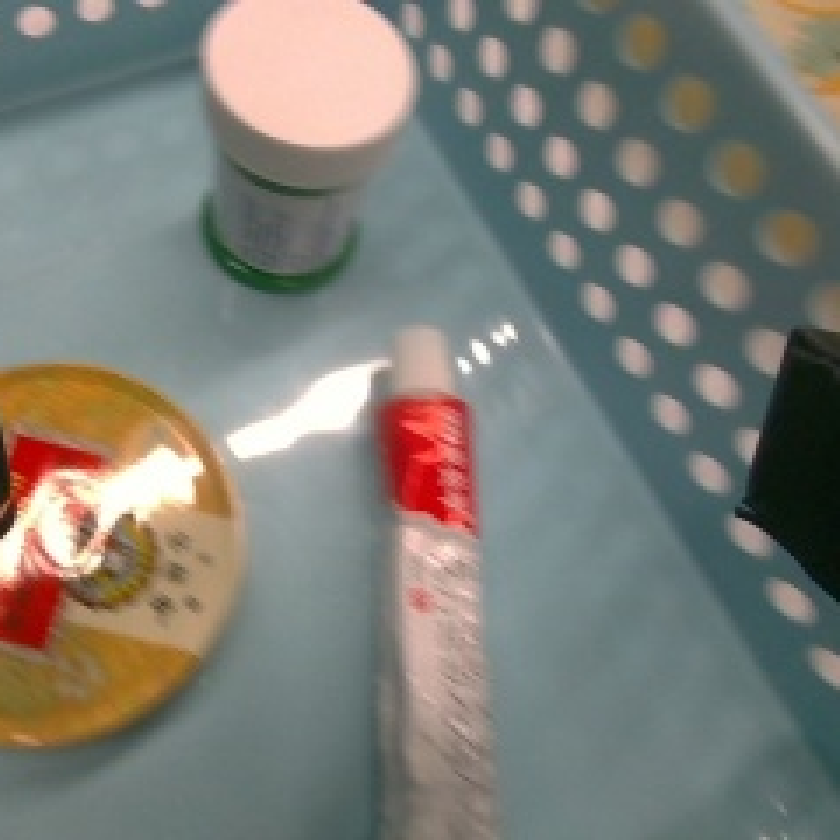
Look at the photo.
Which is closest to the camera between the red label at [425, 425] and the round yellow candy tin at [85, 621]?

The round yellow candy tin.

How long is it, the red label at [425, 425]? (Unit: centimetres)

2.4 centimetres.

4 centimetres of clearance, enough for the red label at [425, 425]? Write 1 for yes and 0 for no.

1

How far into the scene is the white-capped jar at [306, 61], counting from the camera? (Unit: centimetres)

14.4 centimetres.

